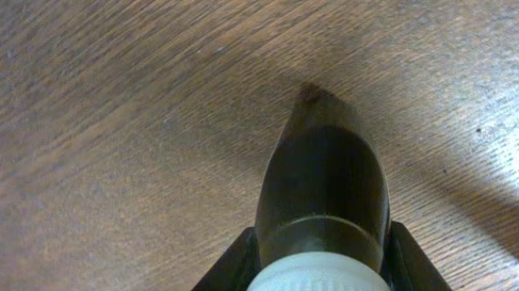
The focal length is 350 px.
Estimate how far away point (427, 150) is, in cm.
14.8
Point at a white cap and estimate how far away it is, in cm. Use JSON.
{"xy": [313, 280], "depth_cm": 6.2}
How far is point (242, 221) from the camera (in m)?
0.162
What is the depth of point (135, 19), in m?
0.141
